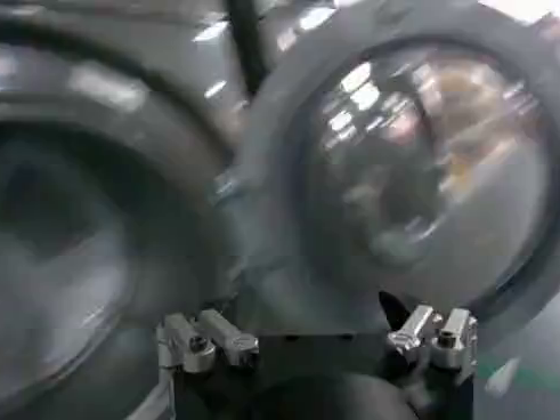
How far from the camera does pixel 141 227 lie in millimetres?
498

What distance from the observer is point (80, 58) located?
0.421 m

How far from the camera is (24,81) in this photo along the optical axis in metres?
0.378

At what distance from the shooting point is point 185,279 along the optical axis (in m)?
0.523

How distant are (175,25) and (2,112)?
25.2cm

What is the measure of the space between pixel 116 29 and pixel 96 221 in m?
0.234

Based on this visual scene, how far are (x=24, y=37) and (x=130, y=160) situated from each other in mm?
152

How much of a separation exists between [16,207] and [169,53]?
0.874ft

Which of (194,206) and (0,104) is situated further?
(194,206)

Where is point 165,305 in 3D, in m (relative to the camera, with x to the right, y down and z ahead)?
(-0.155, 0.130, 0.519)

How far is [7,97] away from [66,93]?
51 mm

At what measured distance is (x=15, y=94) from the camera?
1.216ft

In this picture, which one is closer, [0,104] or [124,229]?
[0,104]

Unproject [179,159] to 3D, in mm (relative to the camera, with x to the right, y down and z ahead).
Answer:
(-123, -62, 470)

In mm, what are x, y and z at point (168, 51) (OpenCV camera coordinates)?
(-149, -211, 512)

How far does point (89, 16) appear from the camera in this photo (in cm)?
43.4

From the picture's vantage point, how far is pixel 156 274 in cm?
51.5

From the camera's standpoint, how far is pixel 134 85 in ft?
1.487

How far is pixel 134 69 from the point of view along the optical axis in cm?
46.2
